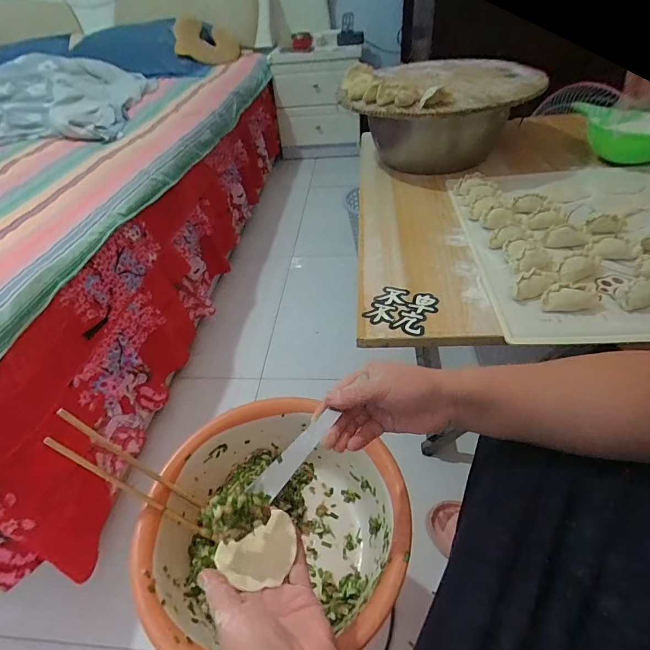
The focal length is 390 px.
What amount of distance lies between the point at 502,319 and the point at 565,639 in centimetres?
28.0

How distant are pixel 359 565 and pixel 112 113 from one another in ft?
4.83

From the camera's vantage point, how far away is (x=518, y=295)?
454 millimetres

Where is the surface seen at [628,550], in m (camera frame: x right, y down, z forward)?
(0.236, 0.175, 0.307)

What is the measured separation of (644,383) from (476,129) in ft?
1.72

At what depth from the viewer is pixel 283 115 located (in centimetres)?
212.9

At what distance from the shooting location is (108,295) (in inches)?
32.56

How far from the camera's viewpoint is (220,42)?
2001 millimetres

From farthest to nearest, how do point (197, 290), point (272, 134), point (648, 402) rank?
point (272, 134) > point (197, 290) > point (648, 402)

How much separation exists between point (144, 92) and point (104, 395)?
1.34 metres

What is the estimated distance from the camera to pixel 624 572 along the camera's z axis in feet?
0.98

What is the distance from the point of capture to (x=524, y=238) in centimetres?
52.1

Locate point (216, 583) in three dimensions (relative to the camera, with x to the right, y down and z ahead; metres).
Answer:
(-0.081, 0.193, 0.295)

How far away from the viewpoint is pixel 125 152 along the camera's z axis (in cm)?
103.4

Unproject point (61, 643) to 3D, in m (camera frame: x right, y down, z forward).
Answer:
(-0.464, 0.562, 0.696)

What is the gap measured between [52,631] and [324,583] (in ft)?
1.98

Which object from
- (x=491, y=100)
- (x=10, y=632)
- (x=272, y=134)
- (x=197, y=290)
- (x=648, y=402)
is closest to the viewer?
(x=648, y=402)

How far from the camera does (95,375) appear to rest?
76.5cm

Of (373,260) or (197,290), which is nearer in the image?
(373,260)

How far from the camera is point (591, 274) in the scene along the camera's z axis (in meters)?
0.47

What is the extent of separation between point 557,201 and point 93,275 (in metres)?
0.84

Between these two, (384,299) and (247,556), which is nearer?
(247,556)

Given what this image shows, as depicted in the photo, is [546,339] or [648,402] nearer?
[648,402]
